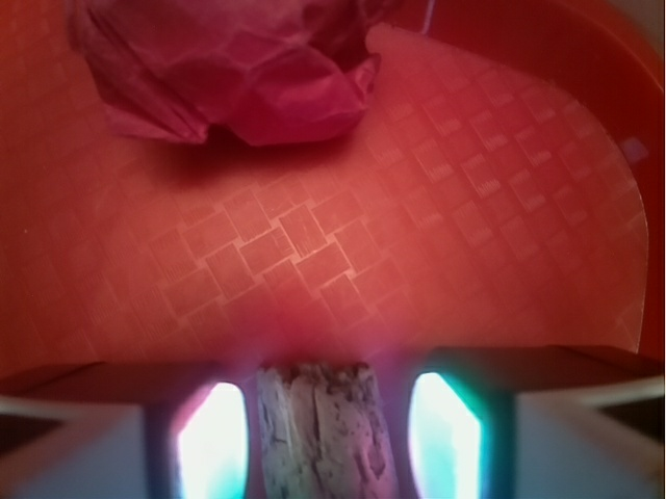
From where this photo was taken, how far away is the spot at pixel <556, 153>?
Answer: 0.079 m
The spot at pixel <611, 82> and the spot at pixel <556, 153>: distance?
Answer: 0.023 m
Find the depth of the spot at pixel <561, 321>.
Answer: 0.075 m
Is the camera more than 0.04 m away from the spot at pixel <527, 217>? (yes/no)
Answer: yes
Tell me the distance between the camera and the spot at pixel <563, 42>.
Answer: 0.074 m
